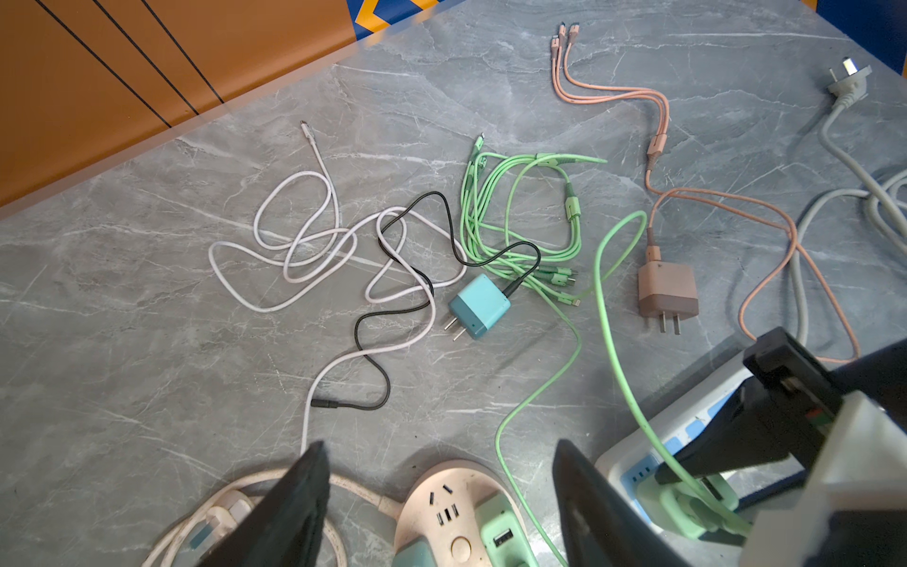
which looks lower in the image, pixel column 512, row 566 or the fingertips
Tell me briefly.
In the image, pixel column 512, row 566 appears lower than the fingertips.

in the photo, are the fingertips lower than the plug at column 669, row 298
Yes.

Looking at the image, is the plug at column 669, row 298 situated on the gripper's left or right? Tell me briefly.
Hmm, right.

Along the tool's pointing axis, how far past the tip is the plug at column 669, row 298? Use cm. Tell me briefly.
18.5 cm more.

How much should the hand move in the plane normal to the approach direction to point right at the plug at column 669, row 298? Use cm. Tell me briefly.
It's 20.9 cm right and 5.7 cm down.

